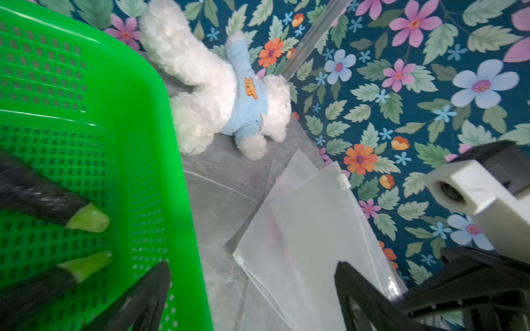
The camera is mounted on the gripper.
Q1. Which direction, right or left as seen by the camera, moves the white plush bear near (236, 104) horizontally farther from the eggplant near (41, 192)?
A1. right

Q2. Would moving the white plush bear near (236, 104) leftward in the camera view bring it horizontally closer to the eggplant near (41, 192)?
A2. yes

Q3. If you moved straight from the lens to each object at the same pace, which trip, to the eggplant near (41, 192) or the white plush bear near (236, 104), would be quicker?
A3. the eggplant

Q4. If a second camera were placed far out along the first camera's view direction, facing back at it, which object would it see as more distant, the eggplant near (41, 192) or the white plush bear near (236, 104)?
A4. the eggplant

